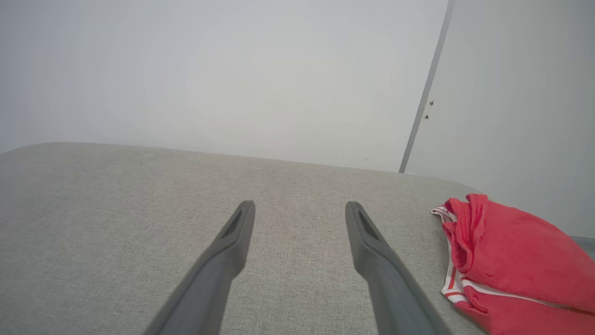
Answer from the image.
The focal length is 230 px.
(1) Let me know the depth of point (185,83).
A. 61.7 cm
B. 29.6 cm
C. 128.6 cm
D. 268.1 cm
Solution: A.
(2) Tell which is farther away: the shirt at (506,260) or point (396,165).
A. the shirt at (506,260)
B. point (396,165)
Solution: B.
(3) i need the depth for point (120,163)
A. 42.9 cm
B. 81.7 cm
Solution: A.
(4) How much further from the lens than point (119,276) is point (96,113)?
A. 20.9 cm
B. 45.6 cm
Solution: B.
